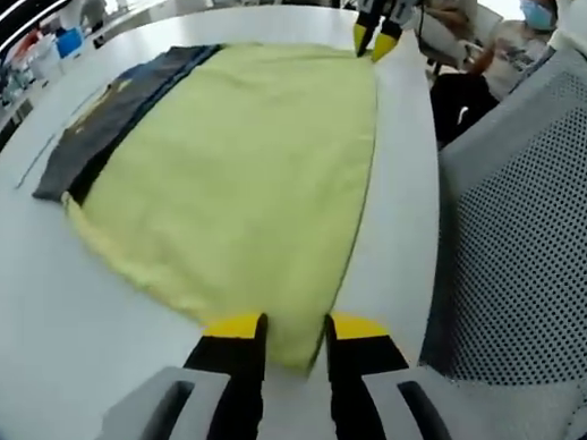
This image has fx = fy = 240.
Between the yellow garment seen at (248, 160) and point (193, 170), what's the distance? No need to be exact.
5 cm
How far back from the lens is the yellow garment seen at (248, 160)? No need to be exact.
18 cm
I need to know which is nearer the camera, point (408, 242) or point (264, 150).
point (408, 242)
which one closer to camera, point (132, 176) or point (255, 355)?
point (255, 355)
